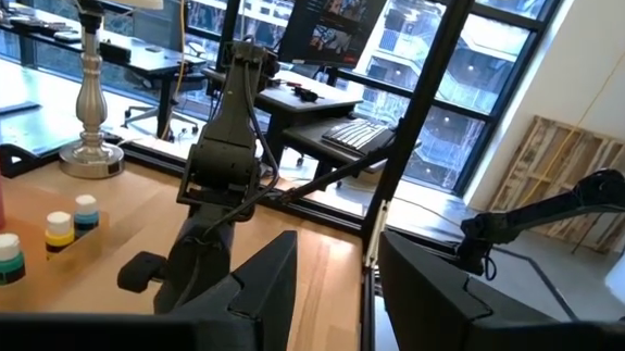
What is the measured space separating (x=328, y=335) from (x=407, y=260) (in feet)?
1.699

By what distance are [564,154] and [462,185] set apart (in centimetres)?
92.0

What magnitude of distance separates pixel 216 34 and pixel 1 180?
126.77 inches

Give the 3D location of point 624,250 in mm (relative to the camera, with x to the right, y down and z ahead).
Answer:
(2755, 664, 3128)

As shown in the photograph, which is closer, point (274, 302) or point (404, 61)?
point (274, 302)

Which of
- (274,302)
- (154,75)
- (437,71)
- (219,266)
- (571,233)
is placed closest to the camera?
(274,302)

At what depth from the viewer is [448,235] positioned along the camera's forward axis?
2923 mm

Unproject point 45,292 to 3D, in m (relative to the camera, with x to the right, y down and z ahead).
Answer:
(-0.364, 0.160, 0.461)

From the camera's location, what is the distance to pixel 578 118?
10.329 ft

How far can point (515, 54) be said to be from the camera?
10.892 feet

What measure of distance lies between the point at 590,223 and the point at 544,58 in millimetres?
1603

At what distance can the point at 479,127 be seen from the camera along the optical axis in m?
3.543

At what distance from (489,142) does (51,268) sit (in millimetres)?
3769

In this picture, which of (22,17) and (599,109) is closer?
(22,17)

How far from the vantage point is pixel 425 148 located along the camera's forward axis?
12.094ft

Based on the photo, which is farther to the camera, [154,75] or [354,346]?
[154,75]

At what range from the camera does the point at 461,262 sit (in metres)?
0.829

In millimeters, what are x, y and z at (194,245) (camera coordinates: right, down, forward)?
(-112, 65, 326)

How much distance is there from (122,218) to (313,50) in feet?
3.002

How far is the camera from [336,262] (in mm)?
725

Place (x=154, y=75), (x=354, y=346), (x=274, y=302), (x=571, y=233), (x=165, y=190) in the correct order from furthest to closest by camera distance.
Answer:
(x=571, y=233) > (x=154, y=75) > (x=165, y=190) > (x=354, y=346) > (x=274, y=302)

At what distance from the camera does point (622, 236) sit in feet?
10.775

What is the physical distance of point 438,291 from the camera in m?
0.068
